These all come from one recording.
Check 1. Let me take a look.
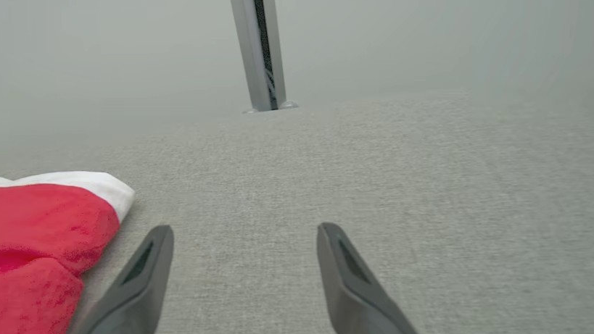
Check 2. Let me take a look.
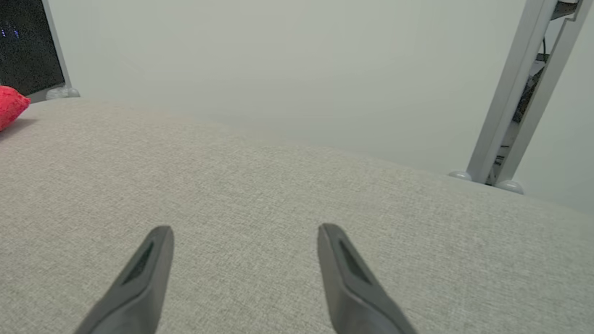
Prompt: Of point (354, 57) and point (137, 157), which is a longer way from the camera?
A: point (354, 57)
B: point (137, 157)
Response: A

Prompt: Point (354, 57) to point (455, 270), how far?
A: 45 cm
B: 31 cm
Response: A

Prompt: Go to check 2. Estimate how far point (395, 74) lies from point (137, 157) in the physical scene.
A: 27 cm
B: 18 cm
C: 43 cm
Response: C

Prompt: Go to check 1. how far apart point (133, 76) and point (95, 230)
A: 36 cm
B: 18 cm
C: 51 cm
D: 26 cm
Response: C

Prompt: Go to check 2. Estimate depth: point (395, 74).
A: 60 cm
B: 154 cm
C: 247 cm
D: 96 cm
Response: A

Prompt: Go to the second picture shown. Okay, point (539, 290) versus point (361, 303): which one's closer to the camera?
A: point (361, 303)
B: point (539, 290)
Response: A

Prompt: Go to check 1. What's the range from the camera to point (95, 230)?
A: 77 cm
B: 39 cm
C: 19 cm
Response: C

